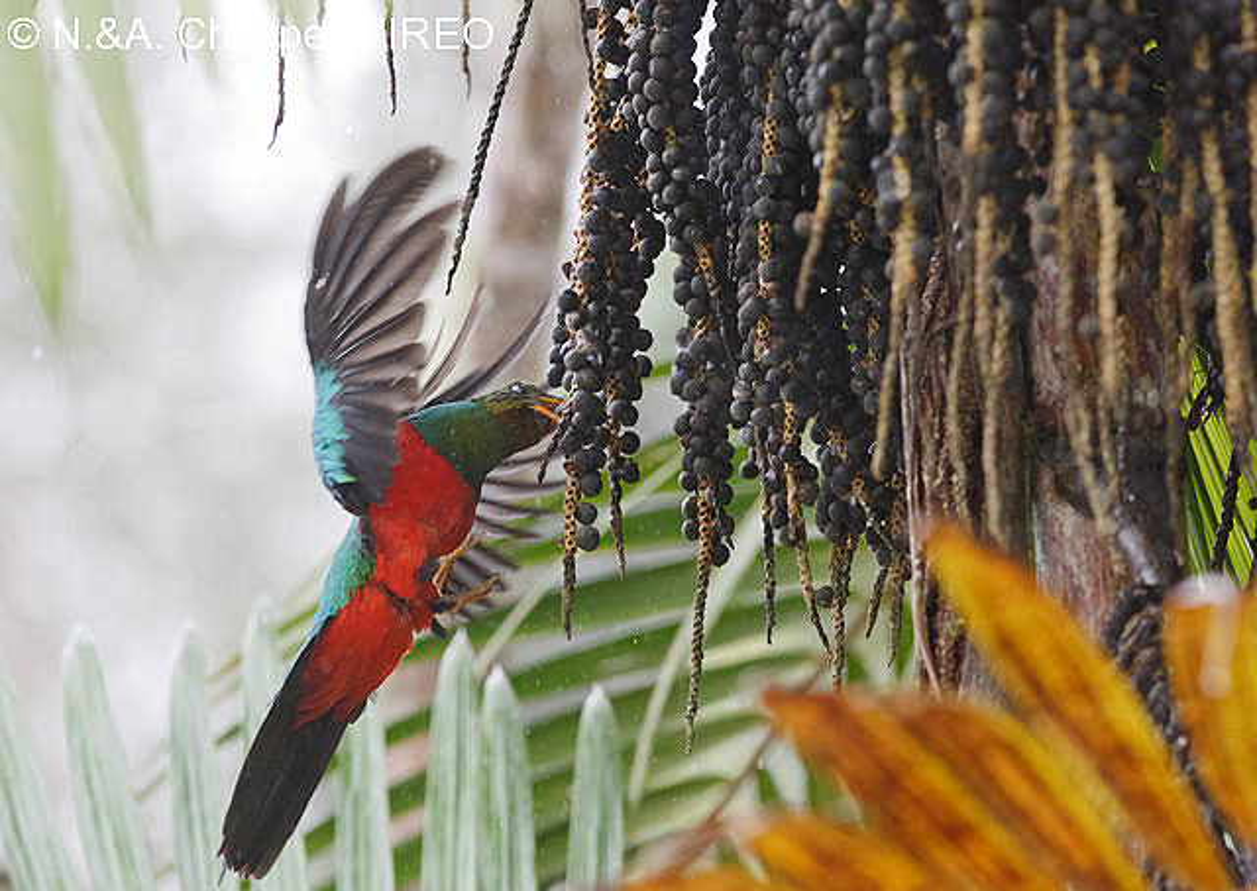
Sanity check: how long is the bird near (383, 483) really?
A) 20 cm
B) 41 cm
B
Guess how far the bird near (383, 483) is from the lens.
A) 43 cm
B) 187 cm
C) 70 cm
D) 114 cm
D
